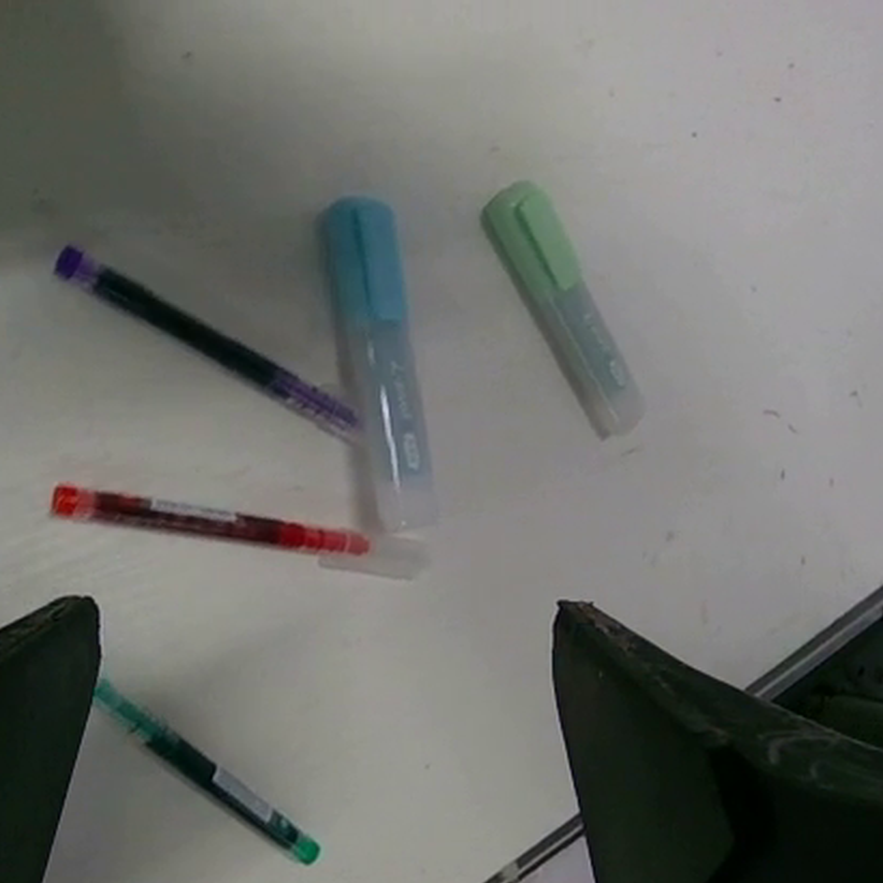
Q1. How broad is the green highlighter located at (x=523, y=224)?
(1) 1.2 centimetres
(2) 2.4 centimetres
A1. 2

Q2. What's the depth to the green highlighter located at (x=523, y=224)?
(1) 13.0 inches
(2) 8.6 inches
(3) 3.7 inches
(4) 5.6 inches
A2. 1

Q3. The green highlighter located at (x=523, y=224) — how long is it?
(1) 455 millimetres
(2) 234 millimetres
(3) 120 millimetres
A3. 3

